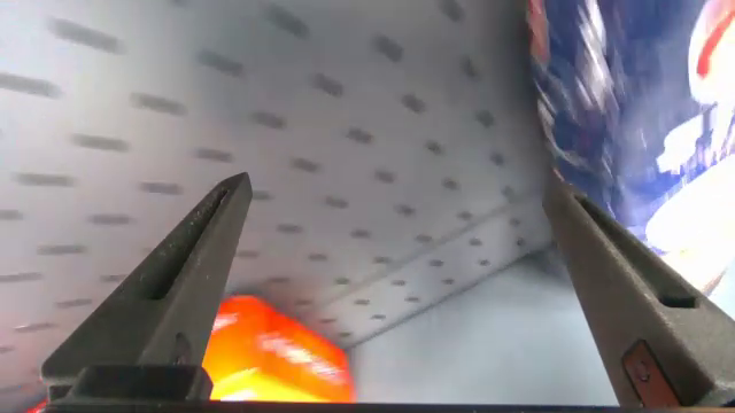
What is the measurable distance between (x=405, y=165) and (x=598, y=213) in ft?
0.27

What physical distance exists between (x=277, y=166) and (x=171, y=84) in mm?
47

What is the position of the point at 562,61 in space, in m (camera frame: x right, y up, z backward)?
(0.054, 0.042, -0.105)

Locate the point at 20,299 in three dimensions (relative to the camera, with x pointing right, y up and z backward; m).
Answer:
(-0.149, -0.038, -0.160)

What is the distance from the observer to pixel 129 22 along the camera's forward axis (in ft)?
0.35

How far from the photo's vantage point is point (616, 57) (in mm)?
92

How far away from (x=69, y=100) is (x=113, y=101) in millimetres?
12

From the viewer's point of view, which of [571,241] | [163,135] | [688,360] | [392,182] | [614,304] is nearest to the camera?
[688,360]

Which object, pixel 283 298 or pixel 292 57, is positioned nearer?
pixel 292 57

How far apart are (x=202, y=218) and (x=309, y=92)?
0.201 feet

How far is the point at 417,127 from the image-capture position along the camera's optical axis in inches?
6.15

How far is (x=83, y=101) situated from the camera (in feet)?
0.39

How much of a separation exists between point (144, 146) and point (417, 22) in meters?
0.10

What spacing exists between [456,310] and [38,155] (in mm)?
218

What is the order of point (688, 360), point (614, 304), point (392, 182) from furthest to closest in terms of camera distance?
point (392, 182)
point (614, 304)
point (688, 360)

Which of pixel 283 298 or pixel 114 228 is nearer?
pixel 114 228

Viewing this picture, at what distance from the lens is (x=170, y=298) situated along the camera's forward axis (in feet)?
0.26

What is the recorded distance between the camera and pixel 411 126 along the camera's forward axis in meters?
0.15

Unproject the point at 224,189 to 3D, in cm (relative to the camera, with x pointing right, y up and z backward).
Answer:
(-4.2, 0.6, -11.1)

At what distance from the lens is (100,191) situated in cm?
13.8

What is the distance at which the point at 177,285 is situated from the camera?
0.264 feet

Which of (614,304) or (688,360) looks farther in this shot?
(614,304)

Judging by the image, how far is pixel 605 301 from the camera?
9.3cm
